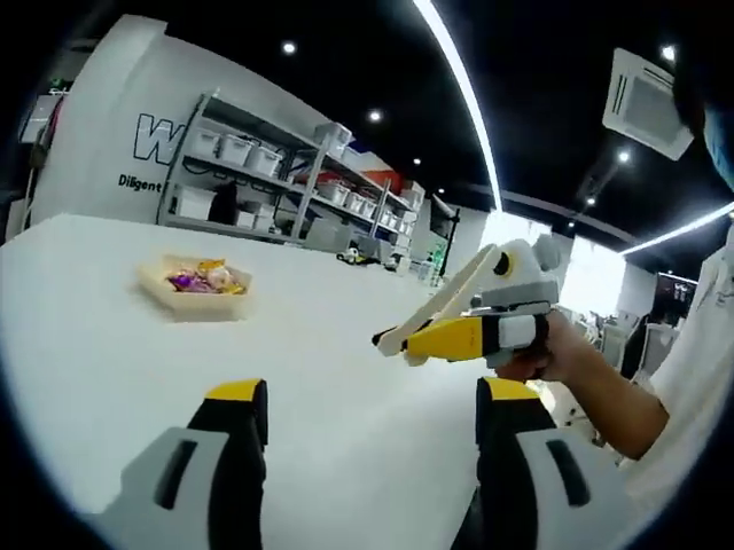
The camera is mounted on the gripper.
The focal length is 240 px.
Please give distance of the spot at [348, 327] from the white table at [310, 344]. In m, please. 0.112 meters
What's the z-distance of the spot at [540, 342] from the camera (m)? 0.157 meters
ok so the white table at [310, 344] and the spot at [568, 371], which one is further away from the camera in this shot the white table at [310, 344]
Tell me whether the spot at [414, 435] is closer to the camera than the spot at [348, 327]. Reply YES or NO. YES
